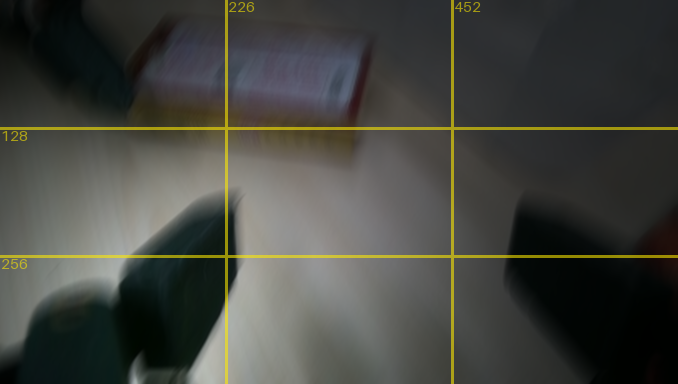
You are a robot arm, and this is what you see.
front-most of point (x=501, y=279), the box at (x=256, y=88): point (x=501, y=279)
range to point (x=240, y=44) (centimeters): 18
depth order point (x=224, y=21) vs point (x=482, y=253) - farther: point (x=224, y=21)
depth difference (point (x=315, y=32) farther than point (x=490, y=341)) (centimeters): 10
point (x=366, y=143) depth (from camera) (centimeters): 17
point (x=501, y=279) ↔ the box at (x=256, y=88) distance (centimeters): 13
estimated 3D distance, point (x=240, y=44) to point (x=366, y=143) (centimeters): 8
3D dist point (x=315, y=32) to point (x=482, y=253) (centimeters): 17
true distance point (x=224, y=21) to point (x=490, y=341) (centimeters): 24
